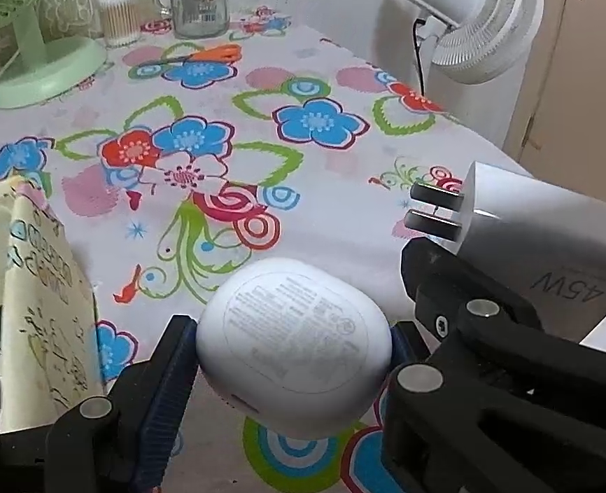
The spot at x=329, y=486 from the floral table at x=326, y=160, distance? approximately 9.3 inches
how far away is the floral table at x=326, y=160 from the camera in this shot approximately 13.1 inches
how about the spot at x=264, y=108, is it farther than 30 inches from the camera nope
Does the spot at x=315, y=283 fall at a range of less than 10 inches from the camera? yep
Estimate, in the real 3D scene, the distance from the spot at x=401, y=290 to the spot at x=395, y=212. approximately 2.6 inches
